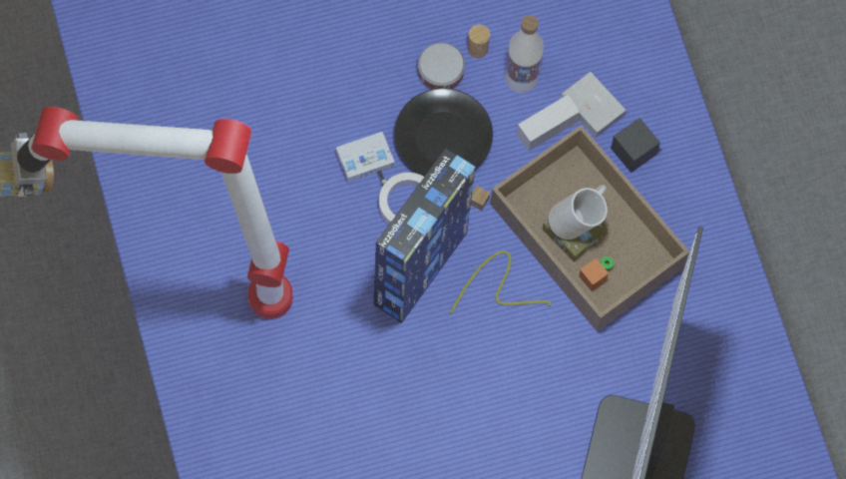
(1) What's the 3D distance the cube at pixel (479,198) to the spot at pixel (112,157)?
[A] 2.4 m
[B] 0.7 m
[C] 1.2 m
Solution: [B]
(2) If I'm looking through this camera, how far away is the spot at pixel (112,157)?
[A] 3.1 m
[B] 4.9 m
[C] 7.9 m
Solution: [B]
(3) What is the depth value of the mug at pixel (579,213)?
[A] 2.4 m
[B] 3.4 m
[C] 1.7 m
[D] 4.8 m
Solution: [D]
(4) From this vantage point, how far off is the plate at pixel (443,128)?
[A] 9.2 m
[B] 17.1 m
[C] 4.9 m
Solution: [C]
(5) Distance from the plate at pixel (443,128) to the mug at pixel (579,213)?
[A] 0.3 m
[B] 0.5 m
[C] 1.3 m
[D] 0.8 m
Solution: [A]
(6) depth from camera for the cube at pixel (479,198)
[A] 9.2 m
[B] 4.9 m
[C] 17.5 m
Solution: [B]
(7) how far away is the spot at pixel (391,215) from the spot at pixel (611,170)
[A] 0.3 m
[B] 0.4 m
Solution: [B]
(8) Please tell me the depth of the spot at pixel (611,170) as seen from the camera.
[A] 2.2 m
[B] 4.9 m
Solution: [B]
